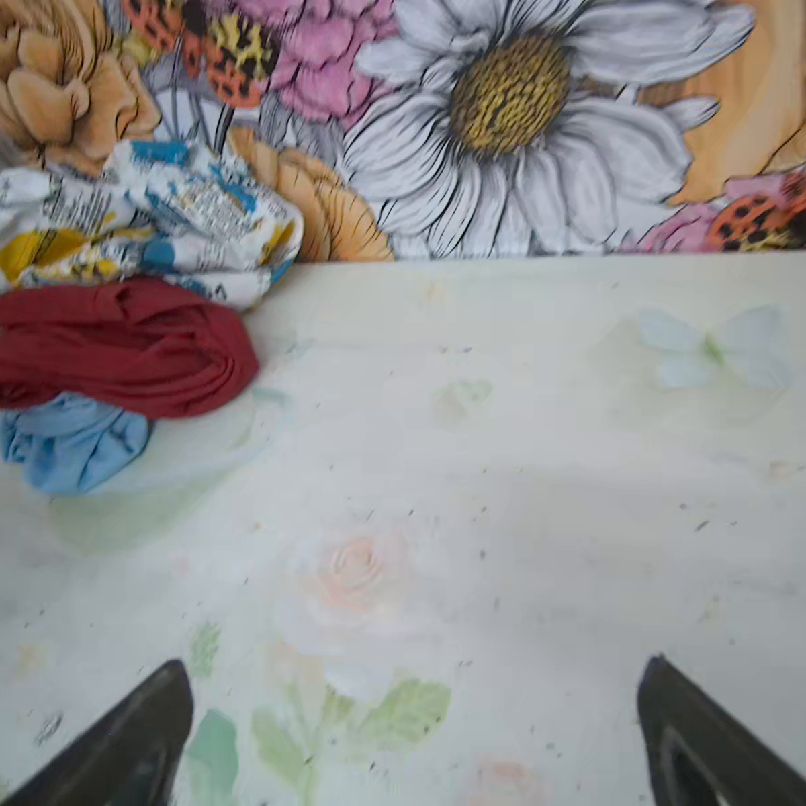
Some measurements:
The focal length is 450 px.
Can you estimate how long the light-blue cloth seen at (x=74, y=440) is? In m, please. Format: JSON
=> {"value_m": 0.138}
depth from camera for the red cloth seen at (x=132, y=342)
In m, please. Format: JSON
=> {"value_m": 0.399}
From the camera, how far is the light-blue cloth seen at (x=74, y=440)? In m, please. Format: JSON
=> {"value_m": 0.404}
